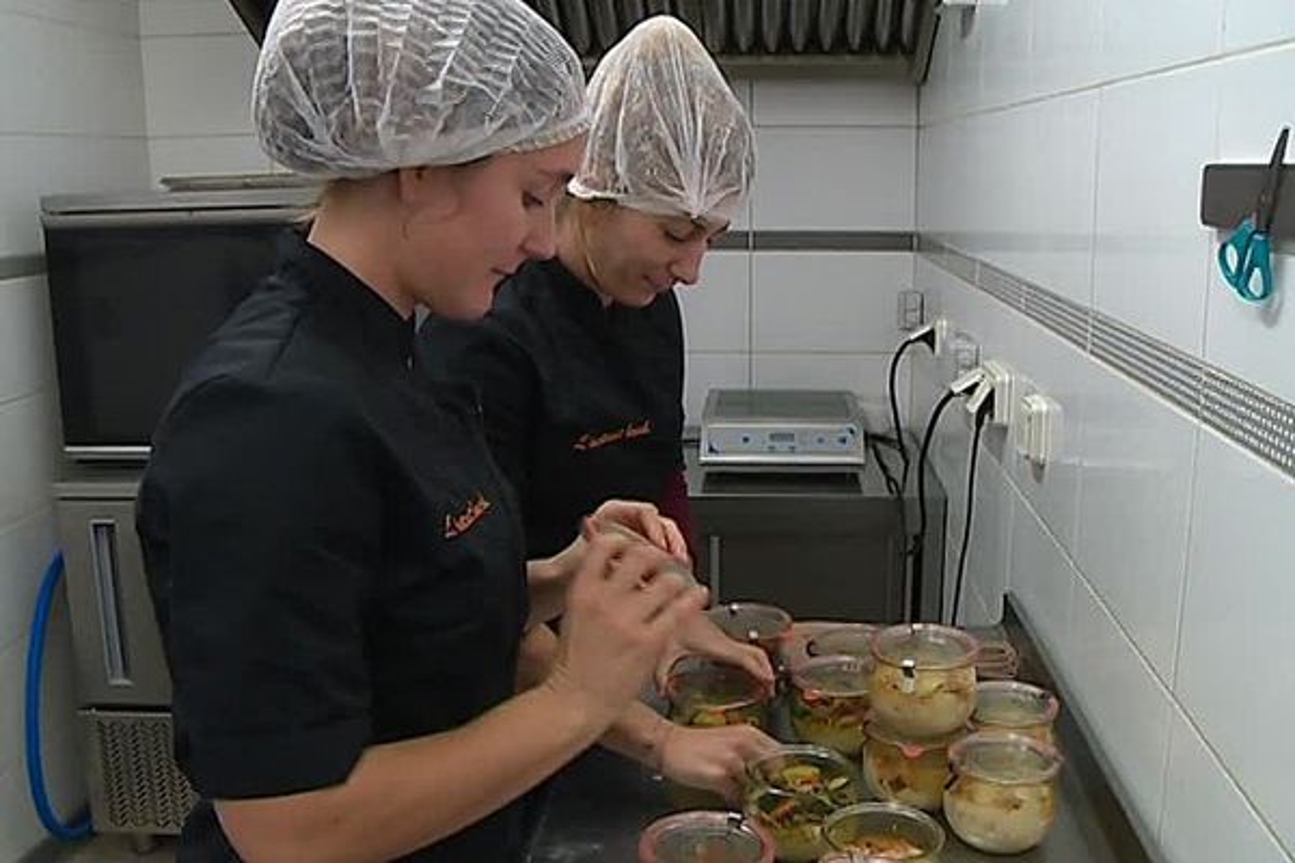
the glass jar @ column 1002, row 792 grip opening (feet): 0.3
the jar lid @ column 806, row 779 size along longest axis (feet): 0.3
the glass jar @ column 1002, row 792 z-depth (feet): 4.8
